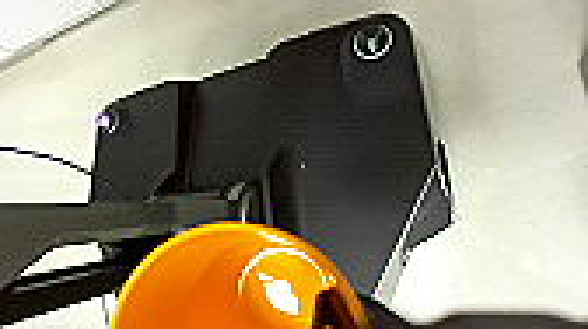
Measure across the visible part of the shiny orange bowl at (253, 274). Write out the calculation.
Physical span ≈ 9.0 cm
Opposite edges: (131, 274), (341, 274)
Span in the image = 341 - 131 = 210 px
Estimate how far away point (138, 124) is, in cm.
62.3
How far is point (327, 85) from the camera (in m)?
0.473
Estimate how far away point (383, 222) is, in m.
0.400
